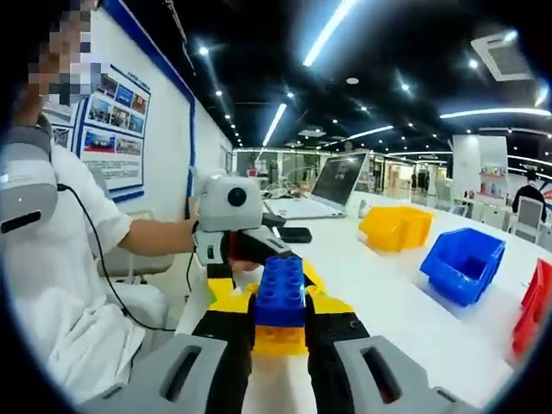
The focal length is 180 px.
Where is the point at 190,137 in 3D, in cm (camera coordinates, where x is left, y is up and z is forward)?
(167.5, 133.5, 292.9)

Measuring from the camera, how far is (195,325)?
5.89 inches

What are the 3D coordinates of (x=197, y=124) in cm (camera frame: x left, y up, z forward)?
(169.2, 172.6, 317.1)

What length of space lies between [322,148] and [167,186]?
173.64 inches

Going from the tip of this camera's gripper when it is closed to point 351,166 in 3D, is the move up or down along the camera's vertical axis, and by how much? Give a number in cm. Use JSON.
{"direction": "up", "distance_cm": 22.2}

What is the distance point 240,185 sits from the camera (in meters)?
0.202

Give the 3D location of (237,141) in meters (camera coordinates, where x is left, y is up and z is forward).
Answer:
(1.335, 2.155, 5.400)

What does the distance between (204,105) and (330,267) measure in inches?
178.69

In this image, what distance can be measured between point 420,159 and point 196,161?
6.066 meters

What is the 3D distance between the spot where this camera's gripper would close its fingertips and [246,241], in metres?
0.105

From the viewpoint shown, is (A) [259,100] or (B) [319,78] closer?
(B) [319,78]

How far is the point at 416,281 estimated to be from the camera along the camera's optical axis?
21.4 centimetres

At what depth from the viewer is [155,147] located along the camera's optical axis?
1.788 m

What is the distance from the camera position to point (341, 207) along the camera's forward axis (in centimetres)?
63.2

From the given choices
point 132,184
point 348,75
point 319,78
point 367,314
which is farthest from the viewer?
point 319,78

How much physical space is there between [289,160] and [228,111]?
7.494 ft

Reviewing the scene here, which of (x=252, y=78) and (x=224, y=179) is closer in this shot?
(x=224, y=179)

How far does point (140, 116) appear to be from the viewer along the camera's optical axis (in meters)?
1.317

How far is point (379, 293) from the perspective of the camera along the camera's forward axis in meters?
0.204

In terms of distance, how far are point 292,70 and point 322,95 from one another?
3.451ft

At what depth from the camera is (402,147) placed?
176.96 inches

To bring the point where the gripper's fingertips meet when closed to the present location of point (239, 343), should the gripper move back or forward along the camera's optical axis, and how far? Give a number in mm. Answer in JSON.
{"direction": "back", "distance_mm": 72}

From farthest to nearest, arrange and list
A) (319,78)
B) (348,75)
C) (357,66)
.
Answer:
1. (319,78)
2. (348,75)
3. (357,66)

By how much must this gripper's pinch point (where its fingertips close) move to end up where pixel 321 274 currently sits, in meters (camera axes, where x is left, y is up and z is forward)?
(-0.054, -0.049, 0.141)

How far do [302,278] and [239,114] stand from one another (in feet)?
17.071

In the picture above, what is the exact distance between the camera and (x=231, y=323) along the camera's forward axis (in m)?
0.069

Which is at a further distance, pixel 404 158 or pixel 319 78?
pixel 404 158
